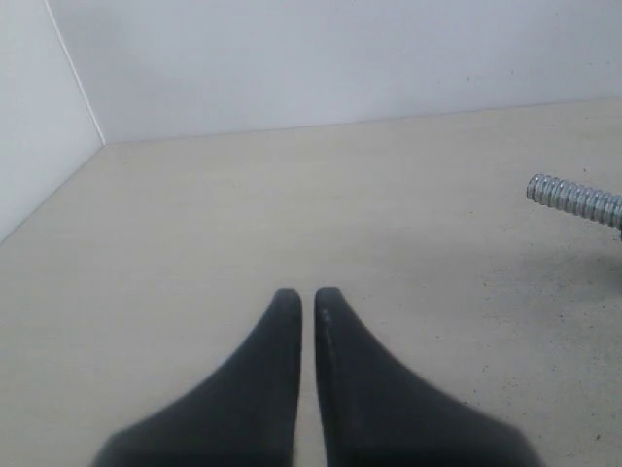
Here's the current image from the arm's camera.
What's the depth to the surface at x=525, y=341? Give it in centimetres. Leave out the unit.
33
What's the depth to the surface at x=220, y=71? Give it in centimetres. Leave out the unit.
64
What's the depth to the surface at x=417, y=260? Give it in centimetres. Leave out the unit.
41
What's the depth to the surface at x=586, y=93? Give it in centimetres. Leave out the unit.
61
